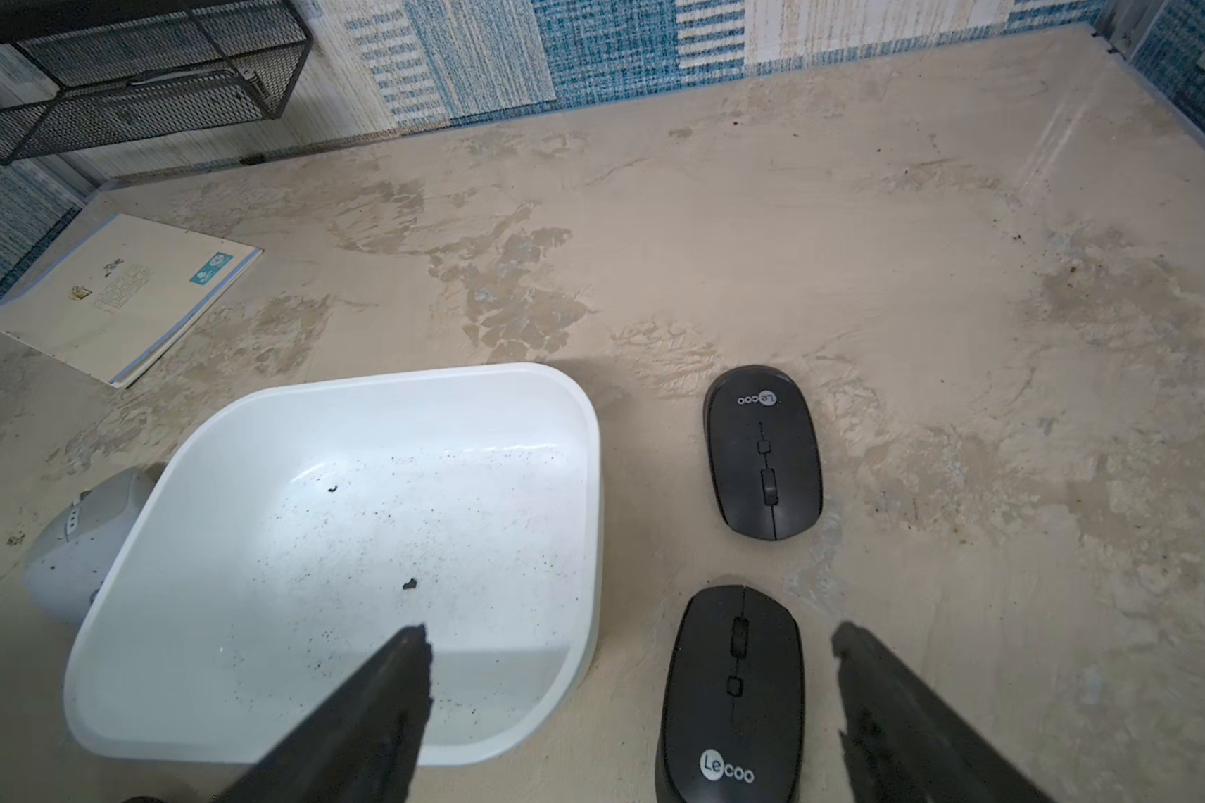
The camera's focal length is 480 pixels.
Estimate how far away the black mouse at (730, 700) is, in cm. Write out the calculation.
Physical span ≈ 5.9 cm
Edges: (665, 697), (804, 705)
Span in the image = √((804 - 665)² + (705 - 697)²) = 139 px
Depth = focal length · physical span / span in the image = 480 · 5.9 / 139 = 20.4 cm
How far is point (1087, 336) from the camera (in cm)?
28.9
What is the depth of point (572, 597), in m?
0.259
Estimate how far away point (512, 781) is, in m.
0.224
